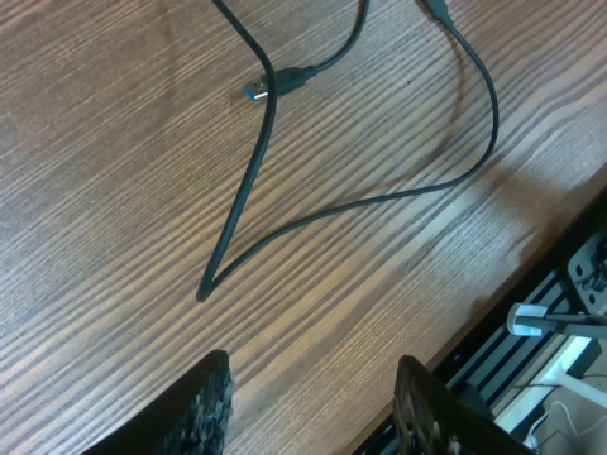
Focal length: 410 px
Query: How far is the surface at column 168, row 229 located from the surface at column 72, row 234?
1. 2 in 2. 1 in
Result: 1. 2 in
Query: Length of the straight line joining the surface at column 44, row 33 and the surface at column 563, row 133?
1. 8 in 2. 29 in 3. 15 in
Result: 3. 15 in
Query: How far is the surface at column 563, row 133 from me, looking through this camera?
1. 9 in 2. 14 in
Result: 2. 14 in
